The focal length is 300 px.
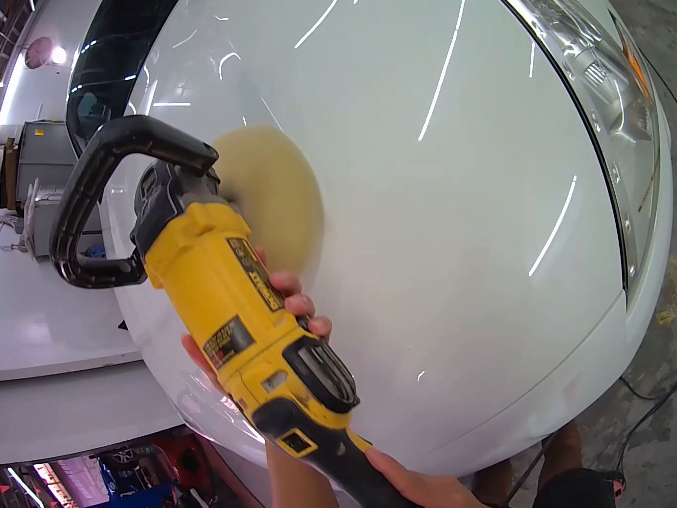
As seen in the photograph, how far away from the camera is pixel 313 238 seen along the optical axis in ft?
1.095

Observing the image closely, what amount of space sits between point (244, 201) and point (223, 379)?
0.691ft

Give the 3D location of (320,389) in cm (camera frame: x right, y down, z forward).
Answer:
(-1.3, 8.9, 18.5)

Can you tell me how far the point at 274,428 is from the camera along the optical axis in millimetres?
175

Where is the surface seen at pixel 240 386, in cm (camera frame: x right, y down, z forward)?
(-6.8, 8.8, 18.2)

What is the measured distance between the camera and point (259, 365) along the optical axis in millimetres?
184

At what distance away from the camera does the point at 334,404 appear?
0.609 ft

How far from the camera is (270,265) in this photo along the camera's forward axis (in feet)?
1.135

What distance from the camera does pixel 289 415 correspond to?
0.565ft

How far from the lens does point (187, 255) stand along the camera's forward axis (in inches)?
7.90

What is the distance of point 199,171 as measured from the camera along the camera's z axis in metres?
0.240

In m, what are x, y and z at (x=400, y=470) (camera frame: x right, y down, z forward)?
(0.044, 0.165, 0.183)

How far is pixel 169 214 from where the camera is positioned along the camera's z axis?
0.200m

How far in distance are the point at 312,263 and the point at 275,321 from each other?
15.0cm

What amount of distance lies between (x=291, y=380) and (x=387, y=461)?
0.327ft
